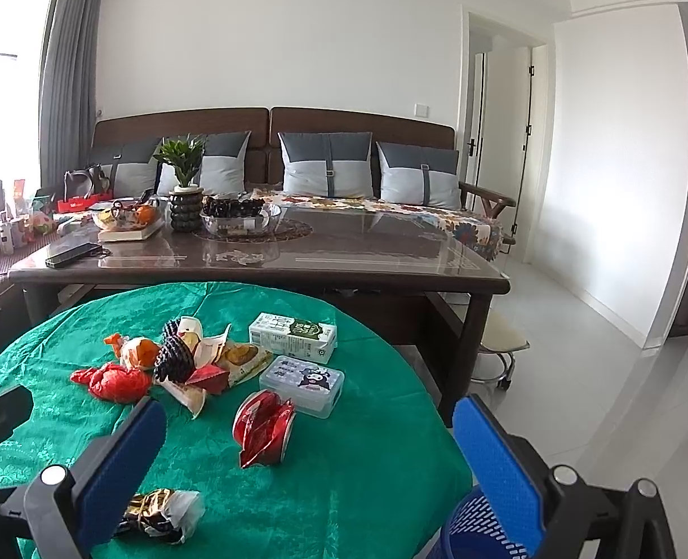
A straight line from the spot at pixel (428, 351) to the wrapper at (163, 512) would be 1021 millimetres long.
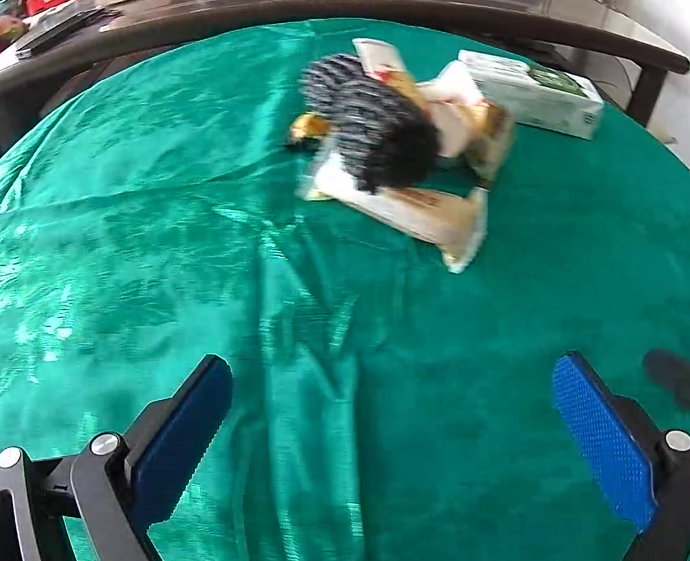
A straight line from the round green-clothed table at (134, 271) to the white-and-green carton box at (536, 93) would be 298 millimetres long.
